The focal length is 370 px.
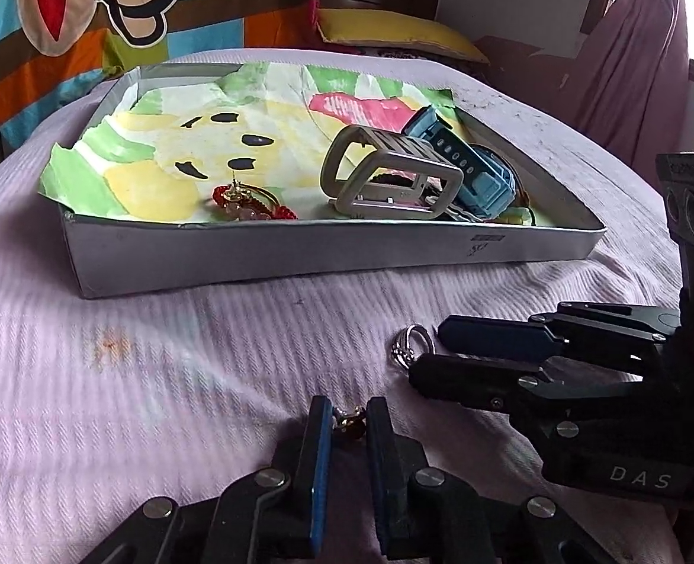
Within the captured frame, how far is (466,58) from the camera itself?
115.0 cm

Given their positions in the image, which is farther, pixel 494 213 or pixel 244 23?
pixel 244 23

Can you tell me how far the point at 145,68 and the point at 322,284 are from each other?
26.1cm

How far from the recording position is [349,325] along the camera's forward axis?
14.0 centimetres

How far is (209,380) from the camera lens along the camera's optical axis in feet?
0.325

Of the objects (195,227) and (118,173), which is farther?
(118,173)

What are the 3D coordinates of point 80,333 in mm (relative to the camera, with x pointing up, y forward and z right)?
(-14, 95, -87)

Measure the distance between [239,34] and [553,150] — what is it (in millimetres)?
1220

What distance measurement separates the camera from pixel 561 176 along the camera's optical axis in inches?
13.53

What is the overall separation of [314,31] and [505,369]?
1.330 meters

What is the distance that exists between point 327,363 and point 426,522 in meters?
0.068

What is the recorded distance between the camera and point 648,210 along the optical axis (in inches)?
12.71

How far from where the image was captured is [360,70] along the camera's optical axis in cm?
45.0

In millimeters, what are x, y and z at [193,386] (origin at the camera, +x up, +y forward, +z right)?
(-29, 95, -44)

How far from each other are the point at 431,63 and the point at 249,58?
1.139 feet

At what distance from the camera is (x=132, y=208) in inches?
5.54

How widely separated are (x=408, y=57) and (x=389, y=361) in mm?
1316

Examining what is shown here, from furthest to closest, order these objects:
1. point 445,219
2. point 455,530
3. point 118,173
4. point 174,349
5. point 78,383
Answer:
point 445,219
point 118,173
point 174,349
point 78,383
point 455,530

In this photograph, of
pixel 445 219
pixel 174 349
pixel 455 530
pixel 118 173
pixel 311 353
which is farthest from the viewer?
pixel 445 219

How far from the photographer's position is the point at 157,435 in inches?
3.11

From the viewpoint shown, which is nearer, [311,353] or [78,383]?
[78,383]

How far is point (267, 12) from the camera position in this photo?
3.527 feet

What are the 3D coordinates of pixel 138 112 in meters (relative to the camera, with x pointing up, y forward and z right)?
(0.133, 0.224, -0.157)
